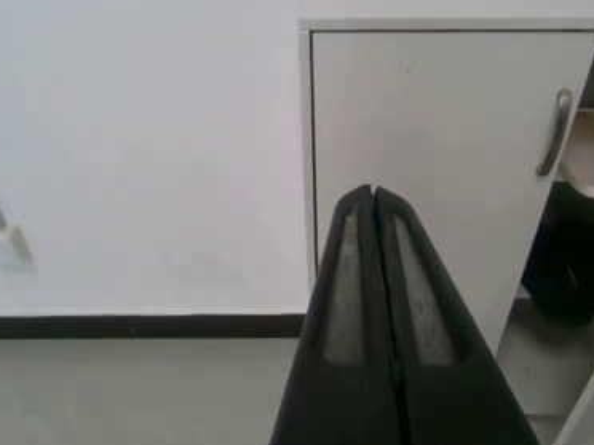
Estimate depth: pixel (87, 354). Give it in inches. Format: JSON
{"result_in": 42.3}
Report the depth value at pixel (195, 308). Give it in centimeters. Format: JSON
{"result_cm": 103.9}
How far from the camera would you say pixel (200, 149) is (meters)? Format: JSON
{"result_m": 0.809}
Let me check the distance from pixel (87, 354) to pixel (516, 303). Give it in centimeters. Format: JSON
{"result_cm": 84.0}
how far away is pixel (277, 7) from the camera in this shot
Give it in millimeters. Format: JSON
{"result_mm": 674}
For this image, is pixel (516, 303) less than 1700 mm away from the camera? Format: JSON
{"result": true}
